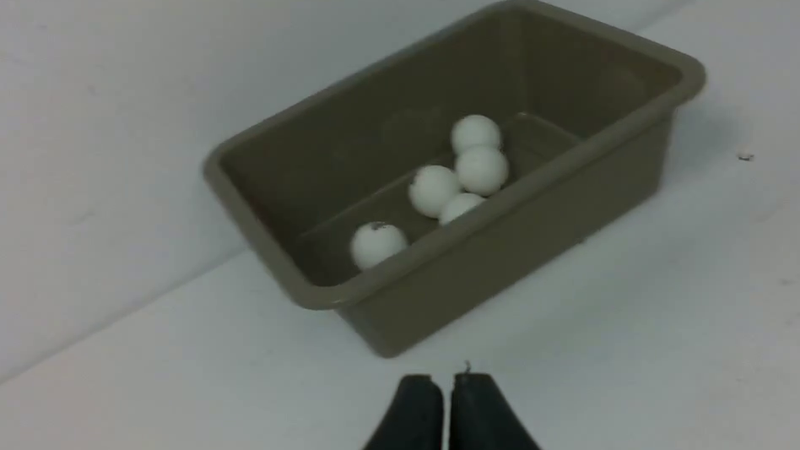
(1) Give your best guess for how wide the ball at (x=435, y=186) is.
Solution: 4.0 cm.
